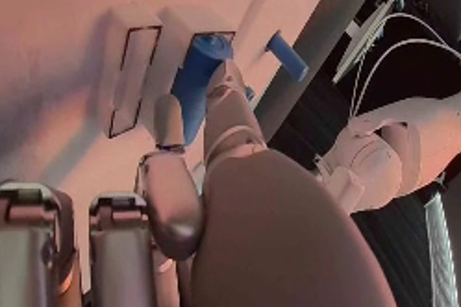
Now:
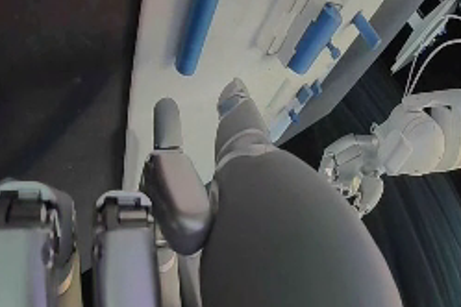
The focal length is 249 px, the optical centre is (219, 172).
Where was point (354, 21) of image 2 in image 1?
[271, 47]
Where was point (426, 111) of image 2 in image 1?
[378, 134]
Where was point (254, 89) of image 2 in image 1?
[136, 168]
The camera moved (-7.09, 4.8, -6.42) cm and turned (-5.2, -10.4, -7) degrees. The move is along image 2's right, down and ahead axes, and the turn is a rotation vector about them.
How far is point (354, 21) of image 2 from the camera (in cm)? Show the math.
In image 1: (271, 47)
Lens distortion: too large to triangulate
Estimated depth ≈ 27.2 cm
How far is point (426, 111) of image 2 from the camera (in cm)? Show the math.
In image 1: (378, 134)
Lens distortion: too large to triangulate
Estimated depth ≈ 33.3 cm
